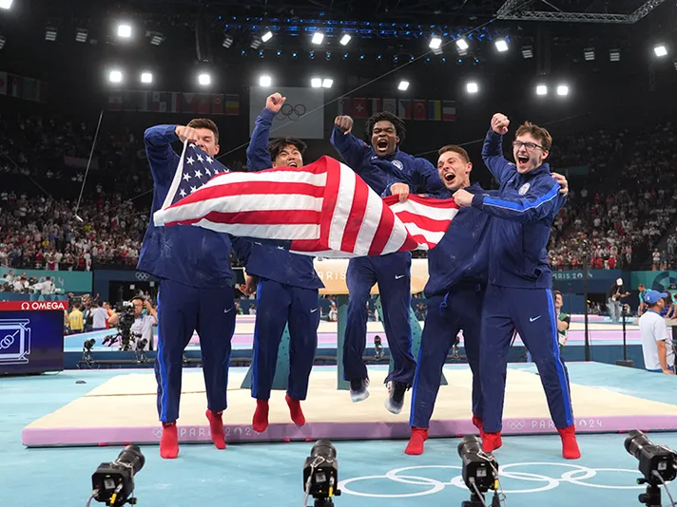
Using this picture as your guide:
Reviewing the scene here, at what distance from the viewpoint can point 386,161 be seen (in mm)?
5330

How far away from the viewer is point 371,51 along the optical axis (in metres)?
26.2

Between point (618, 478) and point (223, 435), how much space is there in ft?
8.59

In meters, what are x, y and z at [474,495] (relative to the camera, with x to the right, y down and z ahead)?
(0.50, 0.88, 2.44)

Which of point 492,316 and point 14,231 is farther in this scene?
point 14,231

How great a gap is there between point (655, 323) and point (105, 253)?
72.2ft

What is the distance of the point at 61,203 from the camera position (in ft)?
93.6

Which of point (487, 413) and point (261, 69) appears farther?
point (261, 69)

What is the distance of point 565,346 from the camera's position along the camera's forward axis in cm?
1370

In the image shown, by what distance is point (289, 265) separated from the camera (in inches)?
192

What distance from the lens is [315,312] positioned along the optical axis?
16.5 feet

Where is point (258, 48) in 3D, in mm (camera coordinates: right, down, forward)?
(-3059, -7798, 25474)

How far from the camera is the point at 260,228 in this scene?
4291mm

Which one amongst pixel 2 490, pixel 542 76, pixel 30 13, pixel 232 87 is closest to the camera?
pixel 2 490

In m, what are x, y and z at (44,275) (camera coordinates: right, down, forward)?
(-10.20, 0.77, 23.17)

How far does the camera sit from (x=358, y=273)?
522cm

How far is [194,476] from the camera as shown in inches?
153

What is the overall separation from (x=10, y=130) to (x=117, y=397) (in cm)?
2637

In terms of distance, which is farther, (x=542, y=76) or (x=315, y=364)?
(x=542, y=76)

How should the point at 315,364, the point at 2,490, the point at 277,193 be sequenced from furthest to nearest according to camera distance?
the point at 315,364, the point at 277,193, the point at 2,490

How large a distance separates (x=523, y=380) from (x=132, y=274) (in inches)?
857

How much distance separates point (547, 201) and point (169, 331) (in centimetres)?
258

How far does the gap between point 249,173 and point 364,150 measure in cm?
121
